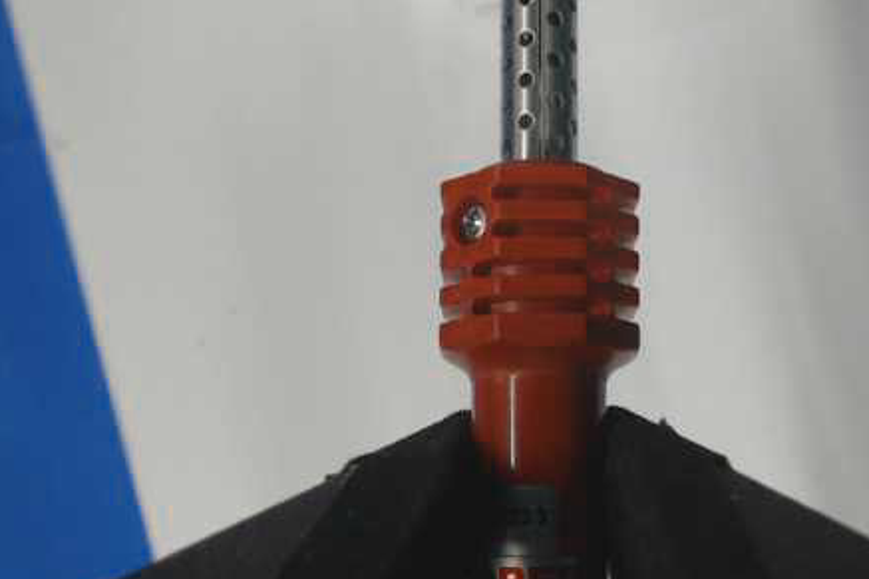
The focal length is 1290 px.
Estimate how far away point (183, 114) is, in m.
0.246
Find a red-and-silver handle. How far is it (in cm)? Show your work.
Pixel: (539, 560)
Endpoints: (456, 364), (617, 364)
Size in the image = 617 − 456 = 161 px
Physical size ≈ 1.9 cm
Depth = focal length × physical size / size in the image = 1290 × 1.9 / 161 = 15.2 cm
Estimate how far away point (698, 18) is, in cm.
23.9
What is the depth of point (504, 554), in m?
0.147
